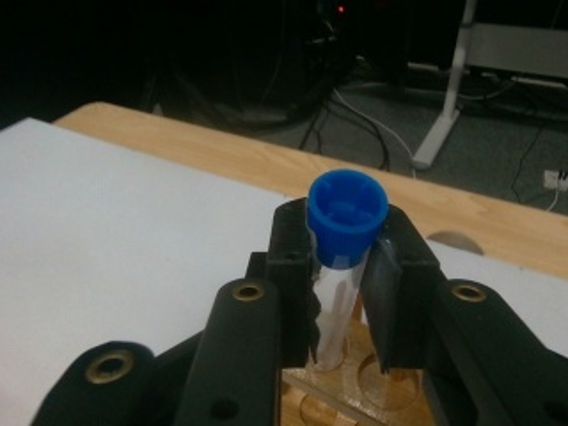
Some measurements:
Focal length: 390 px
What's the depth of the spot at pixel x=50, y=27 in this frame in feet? Around 3.7 ft.
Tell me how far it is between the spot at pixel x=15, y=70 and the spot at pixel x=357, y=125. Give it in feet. Around 4.0 ft.
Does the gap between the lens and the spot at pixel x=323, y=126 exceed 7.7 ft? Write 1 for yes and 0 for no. 0
